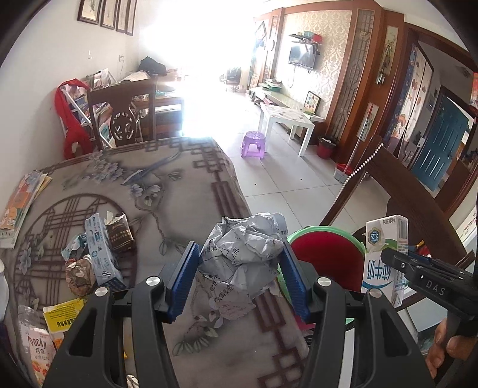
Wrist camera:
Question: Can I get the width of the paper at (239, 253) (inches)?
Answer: 1.9 inches

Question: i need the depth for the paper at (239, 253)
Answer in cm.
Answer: 10.3 centimeters

